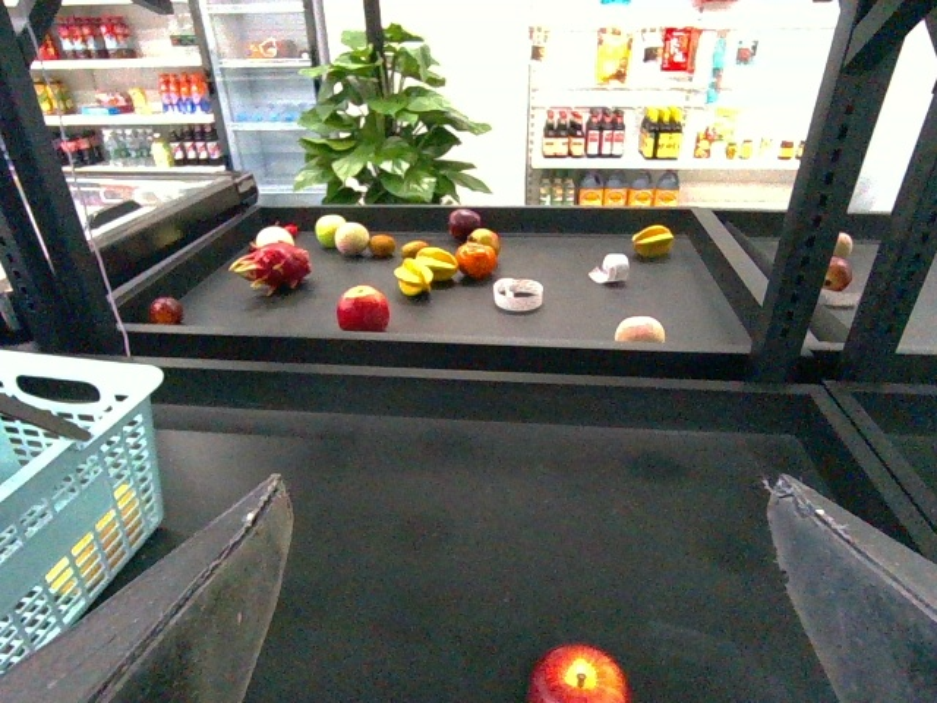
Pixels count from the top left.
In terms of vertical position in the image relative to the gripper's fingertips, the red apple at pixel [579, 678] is further down.
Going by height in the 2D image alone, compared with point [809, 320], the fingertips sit lower.
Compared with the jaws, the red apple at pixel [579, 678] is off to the right.
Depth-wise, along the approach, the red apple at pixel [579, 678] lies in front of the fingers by 185 mm.
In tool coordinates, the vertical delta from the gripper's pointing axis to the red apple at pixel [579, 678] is 364 mm down.
